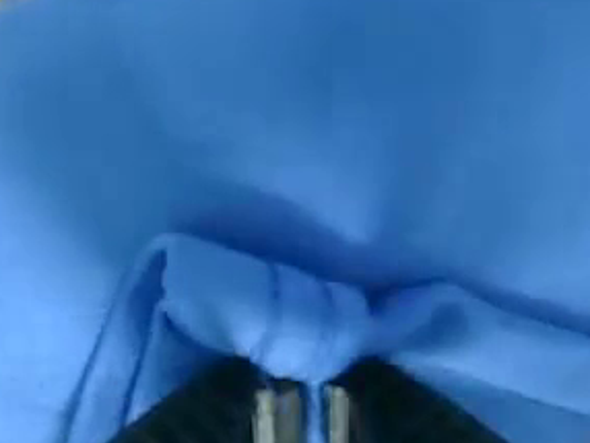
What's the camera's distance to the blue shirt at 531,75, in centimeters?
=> About 12.1 centimeters from the camera.
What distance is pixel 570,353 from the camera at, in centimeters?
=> I'd say 14.0 centimeters.
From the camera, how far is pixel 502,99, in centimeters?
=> About 12.2 centimeters.
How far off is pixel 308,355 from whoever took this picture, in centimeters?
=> Its depth is about 12.8 centimeters.
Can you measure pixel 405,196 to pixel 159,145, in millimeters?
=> Approximately 33 millimeters.
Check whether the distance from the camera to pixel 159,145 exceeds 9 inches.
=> No
